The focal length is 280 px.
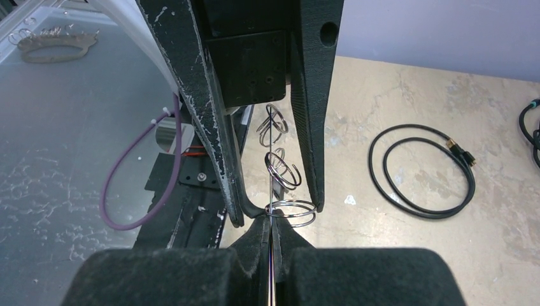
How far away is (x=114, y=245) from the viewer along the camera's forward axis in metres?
0.368

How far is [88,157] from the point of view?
17.14 inches

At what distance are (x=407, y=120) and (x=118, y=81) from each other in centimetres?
55.2

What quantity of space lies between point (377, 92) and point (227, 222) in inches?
14.95

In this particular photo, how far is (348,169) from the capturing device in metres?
0.451

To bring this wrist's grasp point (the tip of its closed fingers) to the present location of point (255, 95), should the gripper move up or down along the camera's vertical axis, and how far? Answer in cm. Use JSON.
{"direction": "up", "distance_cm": 6.3}

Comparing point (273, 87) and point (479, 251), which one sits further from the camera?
point (479, 251)

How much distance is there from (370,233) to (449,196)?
14.9cm

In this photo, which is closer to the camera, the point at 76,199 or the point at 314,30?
the point at 314,30

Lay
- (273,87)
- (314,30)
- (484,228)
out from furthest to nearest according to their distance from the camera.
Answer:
(484,228) > (273,87) > (314,30)

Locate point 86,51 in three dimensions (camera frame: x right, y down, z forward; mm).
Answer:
(-389, -216, 563)

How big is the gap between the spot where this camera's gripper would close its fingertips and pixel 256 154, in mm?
315

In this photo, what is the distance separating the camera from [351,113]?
0.514m

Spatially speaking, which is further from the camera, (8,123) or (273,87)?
(8,123)

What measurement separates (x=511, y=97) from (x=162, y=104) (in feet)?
2.238

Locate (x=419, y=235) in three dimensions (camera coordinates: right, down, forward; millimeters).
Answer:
(208, 114, 397)

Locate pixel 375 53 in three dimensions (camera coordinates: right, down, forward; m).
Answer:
(0.220, -0.226, 0.605)

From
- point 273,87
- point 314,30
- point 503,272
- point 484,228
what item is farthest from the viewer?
point 484,228

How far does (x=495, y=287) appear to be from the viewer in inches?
14.32

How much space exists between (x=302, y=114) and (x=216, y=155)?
42 mm

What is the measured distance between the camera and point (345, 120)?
1.657 ft

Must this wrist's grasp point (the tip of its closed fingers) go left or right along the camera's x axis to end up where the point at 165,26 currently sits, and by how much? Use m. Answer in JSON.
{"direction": "left", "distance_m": 0.039}

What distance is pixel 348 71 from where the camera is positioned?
576mm

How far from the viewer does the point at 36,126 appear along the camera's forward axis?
18.27 inches

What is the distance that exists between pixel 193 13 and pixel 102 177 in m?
0.401

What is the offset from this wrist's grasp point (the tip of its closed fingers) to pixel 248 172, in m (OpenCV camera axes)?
(-0.041, -0.001, 0.294)

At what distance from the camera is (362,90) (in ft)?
1.799
